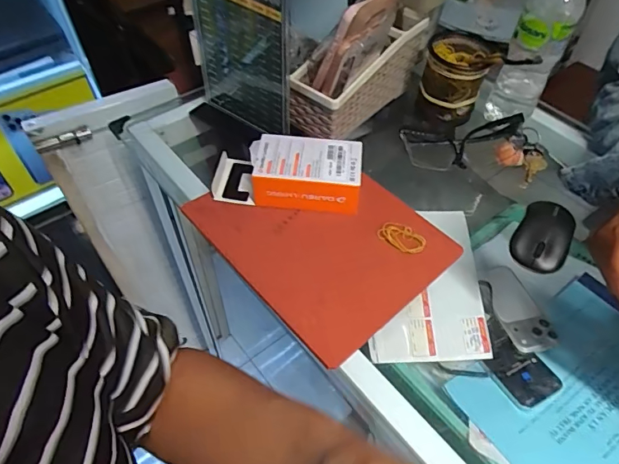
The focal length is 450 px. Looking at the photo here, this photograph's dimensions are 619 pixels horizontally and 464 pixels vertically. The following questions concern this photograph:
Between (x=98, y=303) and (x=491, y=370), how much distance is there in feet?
1.604

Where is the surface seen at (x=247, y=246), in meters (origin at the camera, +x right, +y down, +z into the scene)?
(-0.064, 0.015, 0.469)

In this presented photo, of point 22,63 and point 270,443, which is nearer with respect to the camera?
point 270,443

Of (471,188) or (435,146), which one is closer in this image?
(435,146)

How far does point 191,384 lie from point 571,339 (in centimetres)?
52.5

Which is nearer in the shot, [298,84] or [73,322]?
[73,322]

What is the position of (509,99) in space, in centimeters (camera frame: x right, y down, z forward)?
(27.5, -18.2, 60.6)

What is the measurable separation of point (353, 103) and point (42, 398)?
1.468 feet

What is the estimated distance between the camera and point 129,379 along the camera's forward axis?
30.4 centimetres

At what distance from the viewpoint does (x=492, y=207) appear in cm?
70.4

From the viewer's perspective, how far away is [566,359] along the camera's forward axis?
22.81 inches

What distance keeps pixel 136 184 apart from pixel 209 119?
230 mm

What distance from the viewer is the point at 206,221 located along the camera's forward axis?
1.601 feet

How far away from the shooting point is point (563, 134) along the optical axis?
2.008 ft

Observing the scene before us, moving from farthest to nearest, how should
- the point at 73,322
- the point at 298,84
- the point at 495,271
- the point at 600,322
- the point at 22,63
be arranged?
the point at 22,63, the point at 495,271, the point at 600,322, the point at 298,84, the point at 73,322

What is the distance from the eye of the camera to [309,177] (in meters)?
0.473

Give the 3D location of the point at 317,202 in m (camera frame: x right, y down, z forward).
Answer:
(0.009, -0.033, 0.493)

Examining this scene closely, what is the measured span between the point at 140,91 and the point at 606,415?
74.2cm

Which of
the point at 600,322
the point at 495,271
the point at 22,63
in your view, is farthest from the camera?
the point at 22,63

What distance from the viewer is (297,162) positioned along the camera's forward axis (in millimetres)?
483

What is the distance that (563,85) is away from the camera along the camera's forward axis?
1819mm

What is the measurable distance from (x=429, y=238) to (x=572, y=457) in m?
0.306

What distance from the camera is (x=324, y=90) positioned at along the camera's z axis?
0.536 meters
